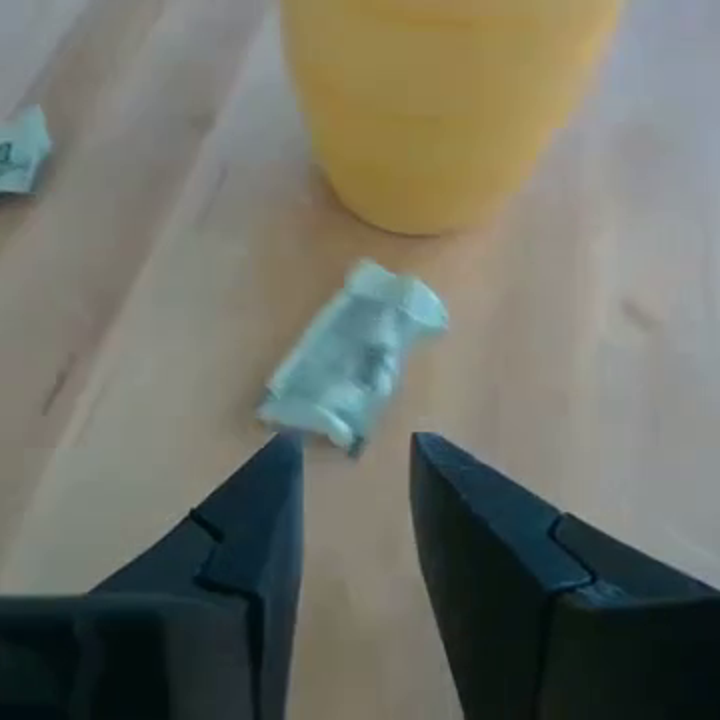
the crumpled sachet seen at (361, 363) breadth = 1.1 in
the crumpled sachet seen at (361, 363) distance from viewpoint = 6.7 in
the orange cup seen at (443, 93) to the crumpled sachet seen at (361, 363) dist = 2.7 in
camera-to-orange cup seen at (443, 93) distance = 5.7 in
